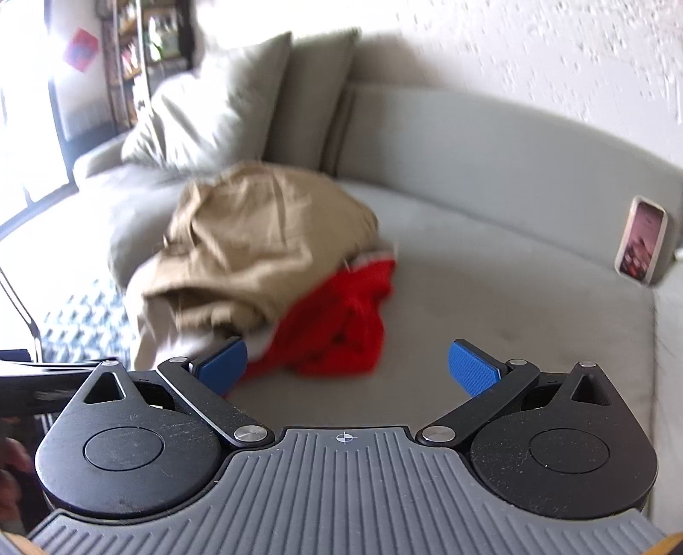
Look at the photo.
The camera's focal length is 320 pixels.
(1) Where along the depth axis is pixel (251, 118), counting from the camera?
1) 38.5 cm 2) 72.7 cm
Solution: 2
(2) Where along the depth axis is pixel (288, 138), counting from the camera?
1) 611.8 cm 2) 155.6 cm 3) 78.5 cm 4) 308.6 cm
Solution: 3
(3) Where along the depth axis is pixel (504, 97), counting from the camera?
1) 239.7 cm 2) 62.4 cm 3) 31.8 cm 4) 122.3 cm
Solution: 2
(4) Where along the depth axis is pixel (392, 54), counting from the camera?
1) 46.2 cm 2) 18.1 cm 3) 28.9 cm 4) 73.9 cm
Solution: 4
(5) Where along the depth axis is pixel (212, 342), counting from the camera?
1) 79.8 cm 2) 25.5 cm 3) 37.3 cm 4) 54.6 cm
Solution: 2
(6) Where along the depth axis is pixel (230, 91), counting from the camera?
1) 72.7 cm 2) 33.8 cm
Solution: 1
